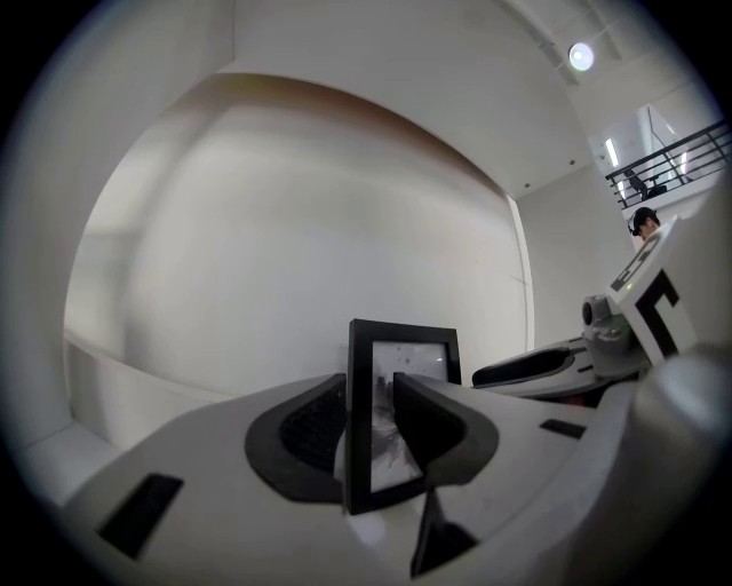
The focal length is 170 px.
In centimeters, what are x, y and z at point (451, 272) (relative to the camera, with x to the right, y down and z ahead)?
(12.6, -2.9, 25.1)

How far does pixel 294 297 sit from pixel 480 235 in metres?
0.344

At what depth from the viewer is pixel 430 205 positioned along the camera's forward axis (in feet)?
0.863

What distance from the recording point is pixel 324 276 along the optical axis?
0.188 m

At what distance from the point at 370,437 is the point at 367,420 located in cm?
1.4

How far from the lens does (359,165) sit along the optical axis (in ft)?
0.758

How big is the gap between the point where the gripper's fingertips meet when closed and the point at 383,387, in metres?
0.022

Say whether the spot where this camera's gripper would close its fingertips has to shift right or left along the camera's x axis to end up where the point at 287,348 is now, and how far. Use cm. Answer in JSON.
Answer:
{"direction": "left", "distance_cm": 9.1}

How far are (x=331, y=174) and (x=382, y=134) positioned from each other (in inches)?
6.42

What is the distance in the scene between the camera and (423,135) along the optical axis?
0.985 ft

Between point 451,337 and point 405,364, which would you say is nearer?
point 405,364

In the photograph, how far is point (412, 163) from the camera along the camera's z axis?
0.885 feet

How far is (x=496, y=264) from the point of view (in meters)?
0.300

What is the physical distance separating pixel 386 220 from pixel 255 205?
0.554ft

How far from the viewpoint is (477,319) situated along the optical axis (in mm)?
255

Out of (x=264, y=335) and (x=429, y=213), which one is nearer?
(x=264, y=335)

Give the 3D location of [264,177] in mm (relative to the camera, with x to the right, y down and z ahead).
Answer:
(-137, -149, 181)

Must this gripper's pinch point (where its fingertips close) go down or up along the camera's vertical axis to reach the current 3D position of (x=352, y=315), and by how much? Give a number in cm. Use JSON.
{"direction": "up", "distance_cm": 2.7}

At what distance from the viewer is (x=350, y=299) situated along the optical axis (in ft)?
0.633

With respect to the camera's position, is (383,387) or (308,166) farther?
(308,166)

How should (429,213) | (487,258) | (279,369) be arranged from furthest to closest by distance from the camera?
(487,258) → (429,213) → (279,369)

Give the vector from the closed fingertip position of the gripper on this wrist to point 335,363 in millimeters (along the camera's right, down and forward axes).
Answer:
(-44, 23, 65)

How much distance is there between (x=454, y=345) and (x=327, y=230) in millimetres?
189

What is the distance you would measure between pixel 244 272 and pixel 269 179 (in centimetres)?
12.9

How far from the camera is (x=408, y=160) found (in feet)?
0.880

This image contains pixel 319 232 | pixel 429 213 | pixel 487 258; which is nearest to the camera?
pixel 319 232

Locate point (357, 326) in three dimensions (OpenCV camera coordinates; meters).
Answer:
(-0.009, 0.026, 0.127)
